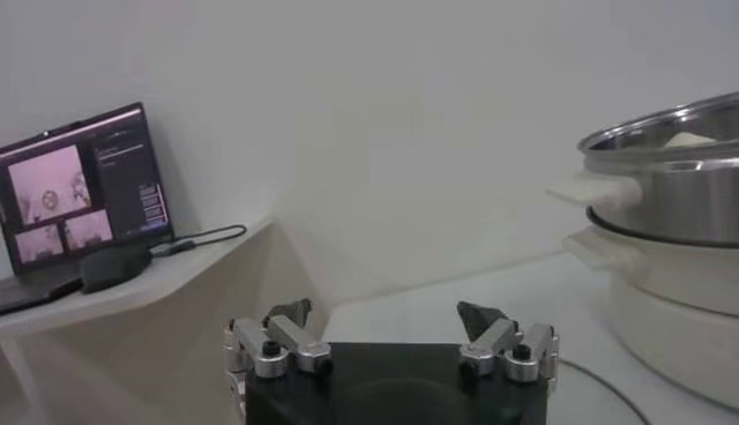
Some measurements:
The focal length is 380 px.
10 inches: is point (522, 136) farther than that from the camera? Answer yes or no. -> Yes
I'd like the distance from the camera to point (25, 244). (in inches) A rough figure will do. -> 29 inches.
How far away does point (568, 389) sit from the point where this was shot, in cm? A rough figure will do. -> It's 37 centimeters away.
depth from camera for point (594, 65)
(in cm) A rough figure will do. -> Somewhere near 60 centimeters.
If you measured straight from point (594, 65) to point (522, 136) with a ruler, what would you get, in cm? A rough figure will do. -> I'd say 15 centimeters.
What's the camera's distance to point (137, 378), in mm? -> About 842 millimeters.
